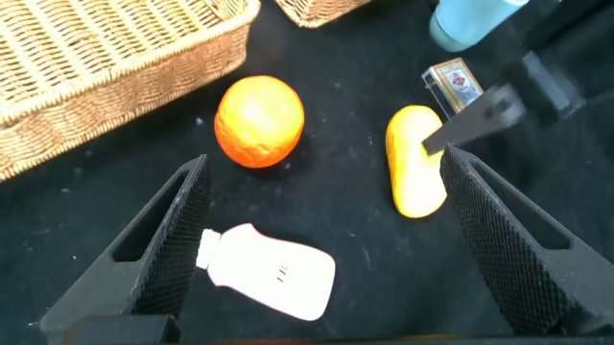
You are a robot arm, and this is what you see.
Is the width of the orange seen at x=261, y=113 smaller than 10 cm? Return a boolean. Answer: true
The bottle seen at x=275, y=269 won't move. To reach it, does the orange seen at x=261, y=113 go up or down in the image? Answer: down
